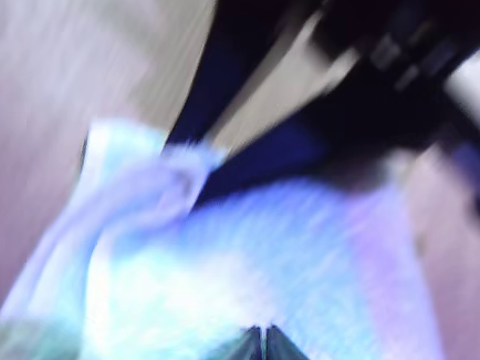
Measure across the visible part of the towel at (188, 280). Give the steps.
True span ≈ 14.6 cm
Edges: (14, 284), (421, 276)
Apparent span = √((421 - 14)² + (284 - 276)²) = 407 px
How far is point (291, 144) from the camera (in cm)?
14.3
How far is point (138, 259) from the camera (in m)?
0.158
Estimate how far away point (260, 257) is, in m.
0.172
